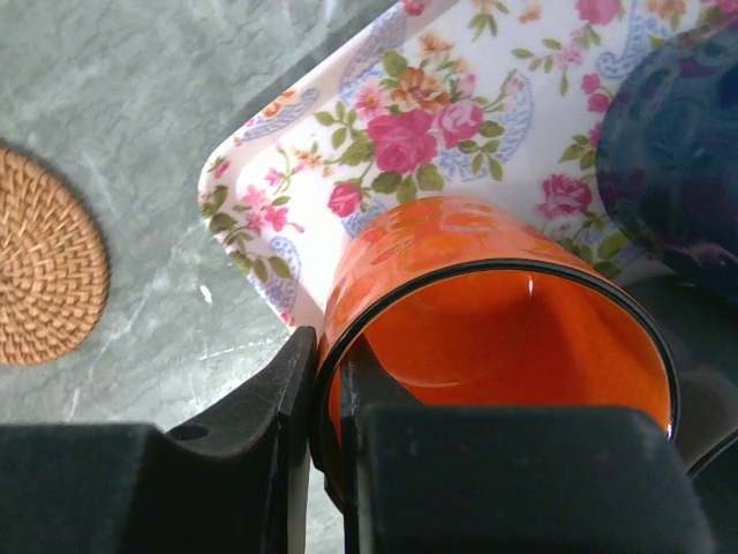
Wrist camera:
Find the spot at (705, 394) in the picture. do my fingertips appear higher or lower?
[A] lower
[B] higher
[B]
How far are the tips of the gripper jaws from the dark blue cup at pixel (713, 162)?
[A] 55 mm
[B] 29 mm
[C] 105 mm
[C]
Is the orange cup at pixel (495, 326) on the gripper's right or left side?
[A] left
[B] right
[B]
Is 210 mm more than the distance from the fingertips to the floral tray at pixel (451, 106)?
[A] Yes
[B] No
[A]
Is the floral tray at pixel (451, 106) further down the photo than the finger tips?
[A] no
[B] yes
[A]
